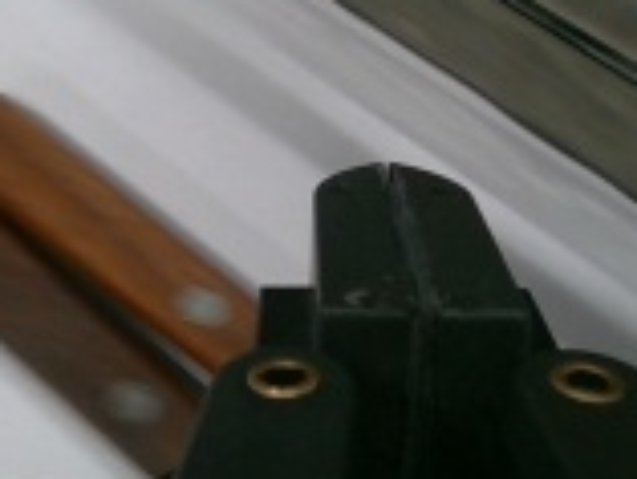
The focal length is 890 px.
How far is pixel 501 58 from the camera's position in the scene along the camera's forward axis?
143 millimetres

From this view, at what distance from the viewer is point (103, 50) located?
0.169m

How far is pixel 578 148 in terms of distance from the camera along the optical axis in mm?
148

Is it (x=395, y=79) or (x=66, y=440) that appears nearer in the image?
(x=66, y=440)

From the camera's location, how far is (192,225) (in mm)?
154

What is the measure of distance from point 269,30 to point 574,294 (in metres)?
0.075

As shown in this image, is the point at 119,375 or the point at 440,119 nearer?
the point at 119,375

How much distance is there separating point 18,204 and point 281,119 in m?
0.049

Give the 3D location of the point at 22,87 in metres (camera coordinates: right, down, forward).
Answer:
(-0.057, -0.029, 0.167)

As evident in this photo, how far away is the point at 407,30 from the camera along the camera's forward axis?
0.158m

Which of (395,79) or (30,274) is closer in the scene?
(30,274)

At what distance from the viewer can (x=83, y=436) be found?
141 mm

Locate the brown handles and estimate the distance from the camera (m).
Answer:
(91,237), 0.143 m

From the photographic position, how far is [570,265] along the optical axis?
0.147m

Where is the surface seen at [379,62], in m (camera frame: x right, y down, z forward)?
(0.011, -0.033, 0.165)

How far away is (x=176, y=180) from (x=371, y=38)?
0.046 m

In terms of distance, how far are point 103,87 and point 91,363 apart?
0.185 feet

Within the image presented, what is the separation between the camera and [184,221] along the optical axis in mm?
154
